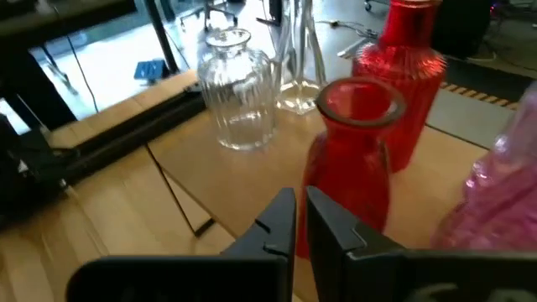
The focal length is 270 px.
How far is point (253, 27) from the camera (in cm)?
307.6
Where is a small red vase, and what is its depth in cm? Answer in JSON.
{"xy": [361, 105], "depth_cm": 12.6}
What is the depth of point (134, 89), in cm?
225.1
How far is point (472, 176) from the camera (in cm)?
20.1
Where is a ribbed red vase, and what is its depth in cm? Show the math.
Position in the image: (399, 59)
Endpoints: (353, 60), (435, 94)
Apparent size = √((435 − 353)² + (94 − 60)²) = 89 px
True size ≈ 5.7 cm
Depth = focal length × true size ÷ apparent size = 270 × 5.7 ÷ 89 = 17.3 cm
